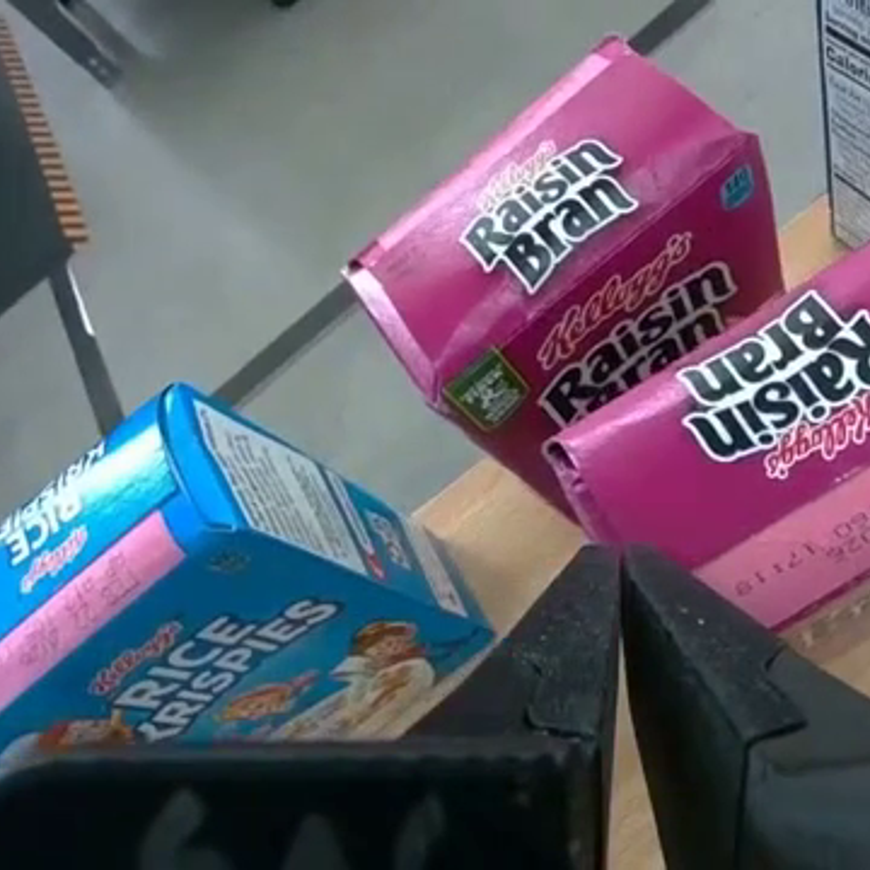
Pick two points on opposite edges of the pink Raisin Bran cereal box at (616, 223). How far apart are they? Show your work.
True span ≈ 6.9 cm
Edge pixels: (435, 409), (719, 118)
Span in pixels = √((719 − 435)² + (409 − 118)²) = 407 px
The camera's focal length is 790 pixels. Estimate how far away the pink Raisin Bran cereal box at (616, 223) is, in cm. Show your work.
Depth = focal length × true span / span in pixels = 790 × 6.9 / 407 = 13.4 cm
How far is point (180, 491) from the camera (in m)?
0.141
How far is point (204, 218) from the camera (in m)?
1.997
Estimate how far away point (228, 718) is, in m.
0.187
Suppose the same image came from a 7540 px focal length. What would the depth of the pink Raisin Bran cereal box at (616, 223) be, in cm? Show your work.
Depth = focal length × true span / span in pixels = 7540 × 6.9 / 407 = 127.8 cm
